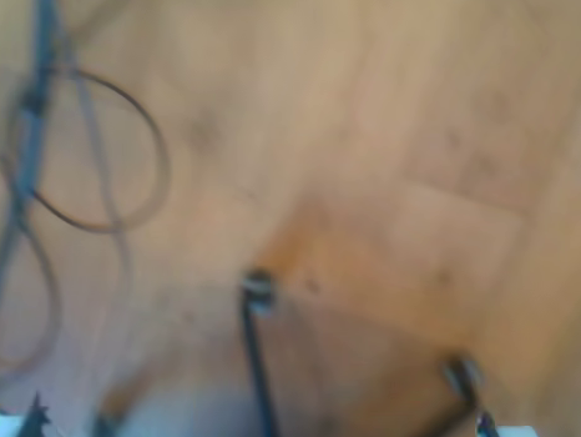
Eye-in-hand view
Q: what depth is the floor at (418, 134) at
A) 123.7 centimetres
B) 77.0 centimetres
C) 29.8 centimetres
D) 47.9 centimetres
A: C) 29.8 centimetres
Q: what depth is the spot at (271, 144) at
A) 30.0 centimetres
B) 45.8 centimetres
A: A) 30.0 centimetres
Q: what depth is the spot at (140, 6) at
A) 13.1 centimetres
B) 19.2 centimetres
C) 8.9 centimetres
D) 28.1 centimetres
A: D) 28.1 centimetres
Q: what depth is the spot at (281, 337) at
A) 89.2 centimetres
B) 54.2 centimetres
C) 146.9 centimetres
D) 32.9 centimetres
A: D) 32.9 centimetres
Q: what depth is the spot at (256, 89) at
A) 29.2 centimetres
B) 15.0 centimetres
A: A) 29.2 centimetres
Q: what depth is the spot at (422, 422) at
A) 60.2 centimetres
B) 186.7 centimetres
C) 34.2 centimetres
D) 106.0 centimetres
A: C) 34.2 centimetres
